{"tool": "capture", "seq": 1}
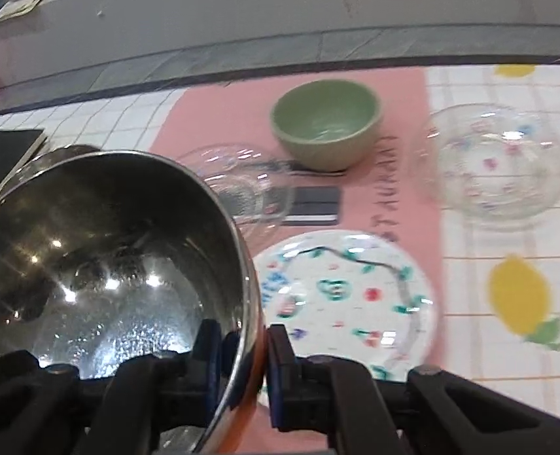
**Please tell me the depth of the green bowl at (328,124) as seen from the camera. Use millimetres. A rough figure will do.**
Roughly 456mm from the viewpoint.

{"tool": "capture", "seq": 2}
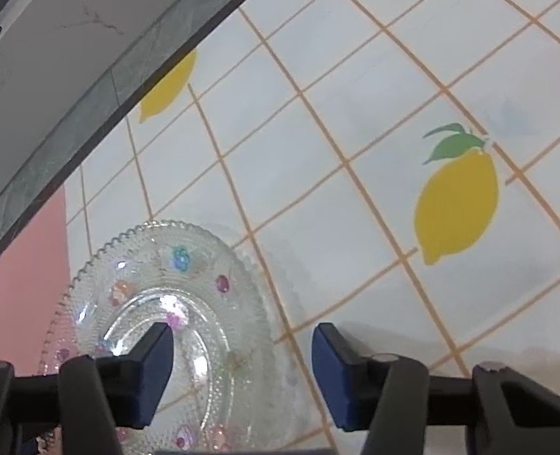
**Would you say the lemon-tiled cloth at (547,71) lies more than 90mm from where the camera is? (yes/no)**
yes

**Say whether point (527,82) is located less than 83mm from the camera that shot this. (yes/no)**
no

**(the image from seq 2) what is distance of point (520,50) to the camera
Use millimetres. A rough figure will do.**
The camera is 164mm from point (520,50).

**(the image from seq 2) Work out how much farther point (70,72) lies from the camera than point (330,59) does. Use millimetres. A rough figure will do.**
Point (70,72) sits 973mm further back.

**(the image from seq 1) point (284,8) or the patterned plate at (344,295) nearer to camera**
I'd say the patterned plate at (344,295).

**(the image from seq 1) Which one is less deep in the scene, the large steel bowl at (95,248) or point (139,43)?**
The large steel bowl at (95,248) sits closer.

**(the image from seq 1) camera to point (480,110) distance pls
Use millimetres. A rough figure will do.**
439mm from the camera.

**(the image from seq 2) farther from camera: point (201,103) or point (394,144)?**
The more distant is point (201,103).

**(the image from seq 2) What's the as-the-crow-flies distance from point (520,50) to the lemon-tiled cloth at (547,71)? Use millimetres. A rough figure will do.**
Around 15mm.

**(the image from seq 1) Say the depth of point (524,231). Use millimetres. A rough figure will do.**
About 354mm from the camera.

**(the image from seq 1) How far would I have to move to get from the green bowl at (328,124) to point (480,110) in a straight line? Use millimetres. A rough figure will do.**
Estimated: 151mm.

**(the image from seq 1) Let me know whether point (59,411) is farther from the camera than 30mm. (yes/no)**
yes

